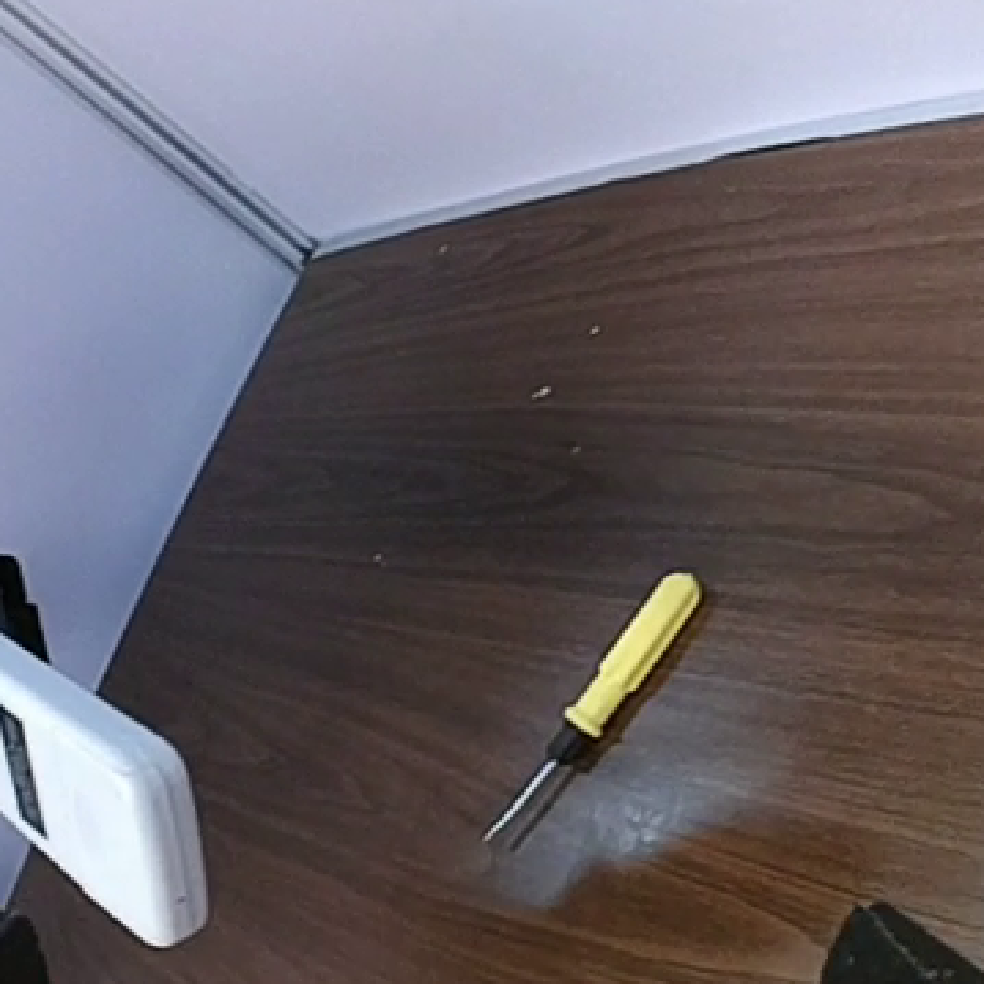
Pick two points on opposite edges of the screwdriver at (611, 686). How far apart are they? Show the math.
Physical size ≈ 13.7 cm
Opposite edges: (514, 818), (693, 576)
Apparent size = √((693 - 514)² + (818 - 576)²) = 301 px
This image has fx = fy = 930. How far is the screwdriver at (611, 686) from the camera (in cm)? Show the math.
Depth = focal length · physical size / apparent size = 930 · 13.7 / 301 = 42.3 cm
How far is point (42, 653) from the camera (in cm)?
32.2
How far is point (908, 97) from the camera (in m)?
0.46
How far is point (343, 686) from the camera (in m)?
0.53
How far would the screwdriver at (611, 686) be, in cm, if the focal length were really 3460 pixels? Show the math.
Depth = focal length · physical size / apparent size = 3460 · 13.7 / 301 = 157.5 cm
